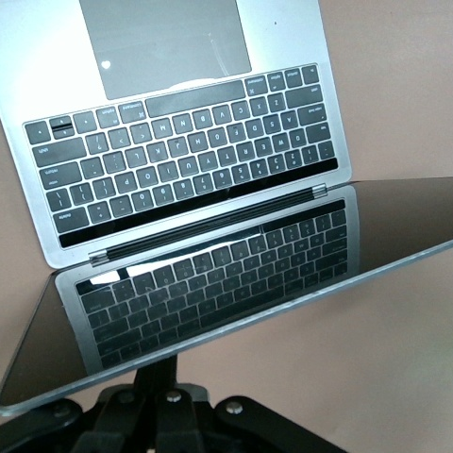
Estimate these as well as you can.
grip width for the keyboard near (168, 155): 0.10 meters
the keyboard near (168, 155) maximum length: 0.27 meters
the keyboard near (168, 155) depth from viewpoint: 0.32 meters
